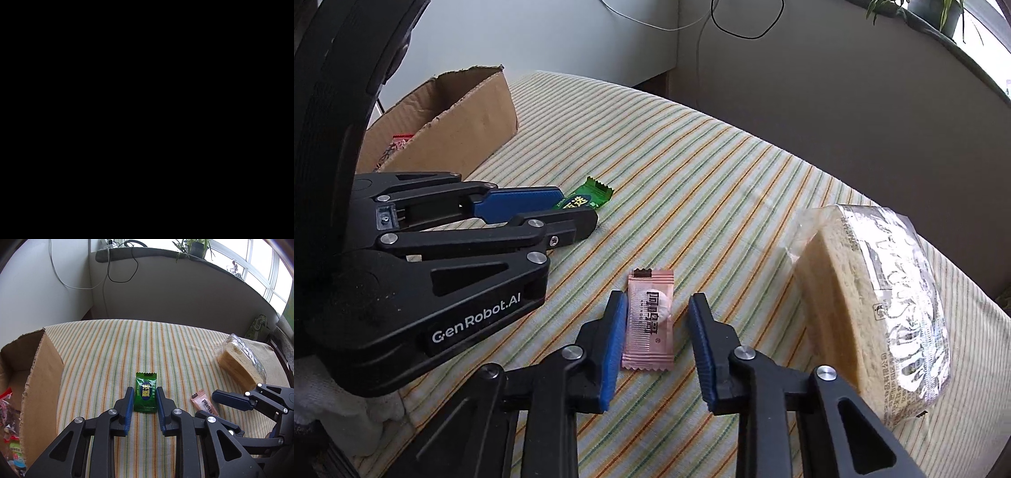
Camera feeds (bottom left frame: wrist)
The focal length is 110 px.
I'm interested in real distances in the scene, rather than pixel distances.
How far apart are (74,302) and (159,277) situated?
396 millimetres

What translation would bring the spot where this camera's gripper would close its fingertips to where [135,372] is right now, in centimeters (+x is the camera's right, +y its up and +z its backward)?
(-1.1, 2.0, -1.0)

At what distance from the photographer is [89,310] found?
1.781 ft

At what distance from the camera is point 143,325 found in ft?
0.66

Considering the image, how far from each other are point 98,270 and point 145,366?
55.3cm

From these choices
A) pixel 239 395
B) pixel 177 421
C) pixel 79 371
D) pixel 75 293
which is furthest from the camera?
pixel 75 293

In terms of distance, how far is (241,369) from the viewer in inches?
4.91

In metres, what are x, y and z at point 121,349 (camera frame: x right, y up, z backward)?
(-0.033, 0.017, -0.163)

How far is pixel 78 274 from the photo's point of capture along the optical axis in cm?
30.8

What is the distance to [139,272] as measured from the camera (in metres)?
0.41

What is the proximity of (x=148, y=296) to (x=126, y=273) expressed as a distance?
165mm

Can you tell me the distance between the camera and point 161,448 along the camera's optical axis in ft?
0.29

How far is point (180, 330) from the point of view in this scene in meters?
0.20

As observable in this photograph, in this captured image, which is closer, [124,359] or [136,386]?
[136,386]

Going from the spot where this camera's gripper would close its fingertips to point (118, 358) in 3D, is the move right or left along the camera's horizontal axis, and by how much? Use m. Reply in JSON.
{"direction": "left", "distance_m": 0.036}

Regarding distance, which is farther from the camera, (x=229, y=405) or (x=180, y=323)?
(x=180, y=323)

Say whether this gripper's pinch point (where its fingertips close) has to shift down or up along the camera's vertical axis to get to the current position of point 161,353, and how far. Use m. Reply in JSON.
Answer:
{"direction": "up", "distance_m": 0.047}

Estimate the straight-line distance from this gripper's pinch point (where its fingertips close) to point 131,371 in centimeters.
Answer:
2.9

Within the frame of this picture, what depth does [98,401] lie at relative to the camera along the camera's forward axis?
11.4 centimetres

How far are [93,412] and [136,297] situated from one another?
0.55m

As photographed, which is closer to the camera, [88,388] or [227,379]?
[88,388]

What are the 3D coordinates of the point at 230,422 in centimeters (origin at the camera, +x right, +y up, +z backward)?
(8.0, -5.8, -7.2)

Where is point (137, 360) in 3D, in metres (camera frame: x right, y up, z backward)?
(-0.010, 0.001, -0.153)

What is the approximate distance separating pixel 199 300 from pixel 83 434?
0.67 m

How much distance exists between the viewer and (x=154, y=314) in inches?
22.90

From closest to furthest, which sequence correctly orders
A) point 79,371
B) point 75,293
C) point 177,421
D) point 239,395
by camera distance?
point 177,421
point 239,395
point 79,371
point 75,293

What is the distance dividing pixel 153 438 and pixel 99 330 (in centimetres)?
18.4
